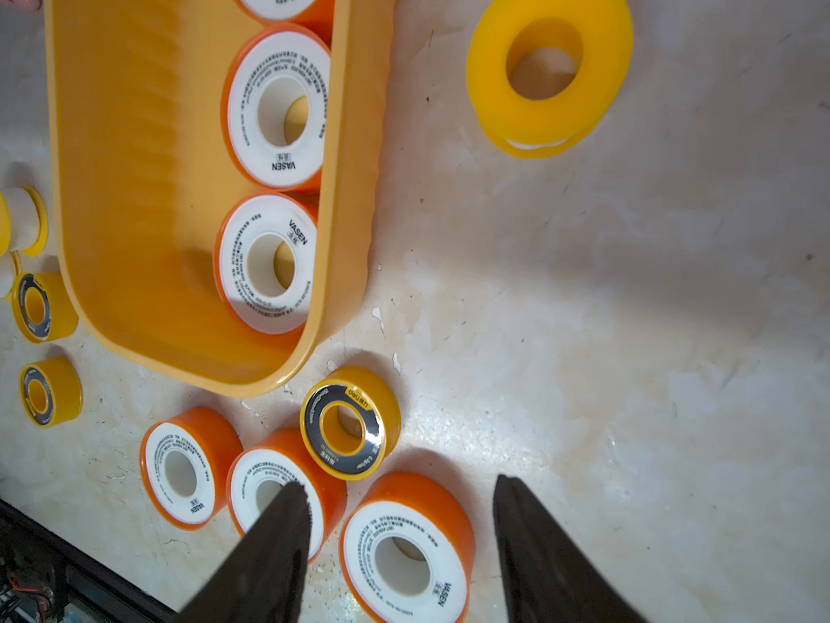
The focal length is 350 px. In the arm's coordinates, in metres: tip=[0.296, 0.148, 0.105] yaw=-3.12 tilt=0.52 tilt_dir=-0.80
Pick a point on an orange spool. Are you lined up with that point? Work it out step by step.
Orange spool: at (406, 551)
Going straight down, the gripper lands at: (471, 389)
Offset right in the image ≈ -0.031 m
Offset up in the image ≈ -0.085 m
Image right, in the arm's axes = (cos(yaw), sin(yaw)) = (cos(-3.12), sin(-3.12)) = (-1.000, -0.022)
Image up, in the arm's axes = (-sin(yaw), cos(yaw)) = (0.022, -1.000)
Move = offset right · image right + offset up · image up = -0.031 · (-1.000, -0.022) + (-0.085) · (0.022, -1.000) = (0.029, 0.086) m
New position = tip + move = (0.296, 0.148) + (0.029, 0.086) = (0.325, 0.234) m
Distance to move = √(0.029² + 0.086²) = 0.091 m
Lined up (within 0.02 m)? 0.091 ≥ 0.02, so no
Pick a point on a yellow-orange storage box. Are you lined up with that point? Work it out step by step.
Yellow-orange storage box: at (132, 188)
Going straight down, the gripper lands at: (471, 389)
Offset right in the image ≈ -0.197 m
Offset up in the image ≈ 0.101 m
Image right, in the arm's axes = (cos(yaw), sin(yaw)) = (cos(-3.12), sin(-3.12)) = (-1.000, -0.022)
Image up, in the arm's axes = (-sin(yaw), cos(yaw)) = (0.022, -1.000)
Move = offset right · image right + offset up · image up = -0.197 · (-1.000, -0.022) + 0.101 · (0.022, -1.000) = (0.199, -0.097) m
New position = tip + move = (0.296, 0.148) + (0.199, -0.097) = (0.495, 0.051) m
Distance to move = √(0.199² + (-0.097)²) = 0.221 m
Lined up (within 0.02 m)? 0.221 ≥ 0.02, so no
